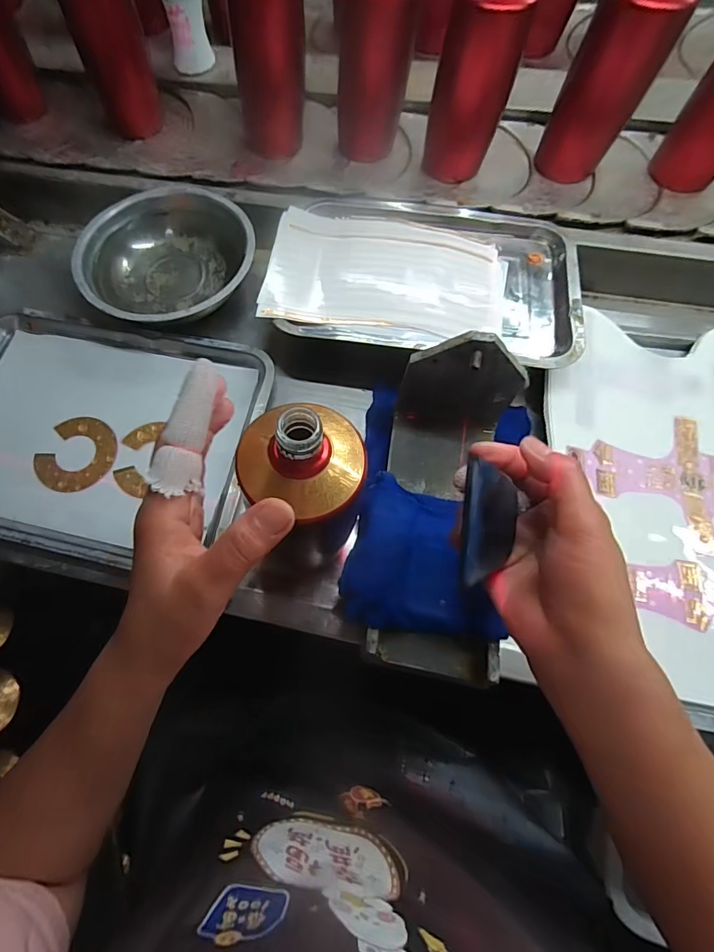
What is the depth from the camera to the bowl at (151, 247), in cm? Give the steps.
Edge pixels: (71, 254), (254, 254)
True size parallel to the image plane ≈ 21.4 cm
Apparent size = 254 − 71 = 183 px
Focal length ≈ 450 px
Distance = focal length × true size ÷ apparent size = 450 × 21.4 ÷ 183 = 52.6 cm
